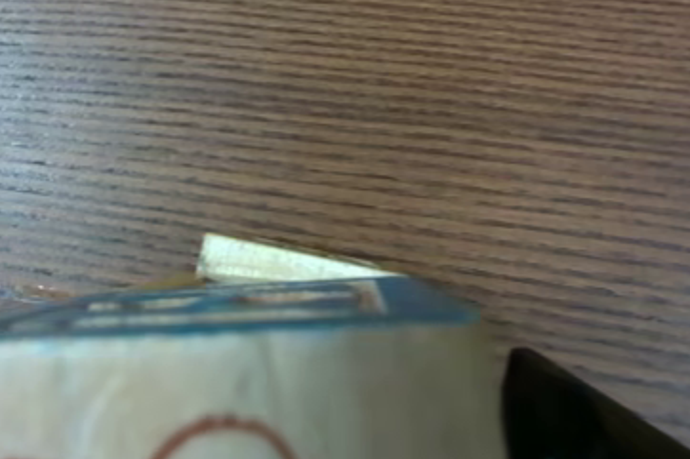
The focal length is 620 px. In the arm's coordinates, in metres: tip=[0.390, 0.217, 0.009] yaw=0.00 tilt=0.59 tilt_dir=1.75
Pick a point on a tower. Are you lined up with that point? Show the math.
Tower: pixel (172, 400)
Going straight down, the gripper lands at: (259, 377)
Gap right in the image ~ -0.003 m
Gap up in the image ~ 0.005 m, after correcting for the viewing angle (in raw pixels, the point is below the landing spot)
Image right, in the arm's axes = (cos(yaw), sin(yaw)) = (cos(0.00), sin(0.00)) = (1.000, 0.000)
Image up, in the arm's axes = (-sin(yaw), cos(yaw)) = (0.000, 1.000)
Move = gap right * image right + gap up * image up = -0.003 * (1.000, 0.000) + 0.005 * (0.000, 1.000) = (-0.003, 0.005) m
Goal = tip + move = (0.390, 0.217) + (-0.003, 0.005) = (0.387, 0.222) m
Distance to move = sqrt((-0.003)**2 + 0.005**2) = 0.006 m
Lined up (within 0.02 m)? 0.006 < 0.02, so yes
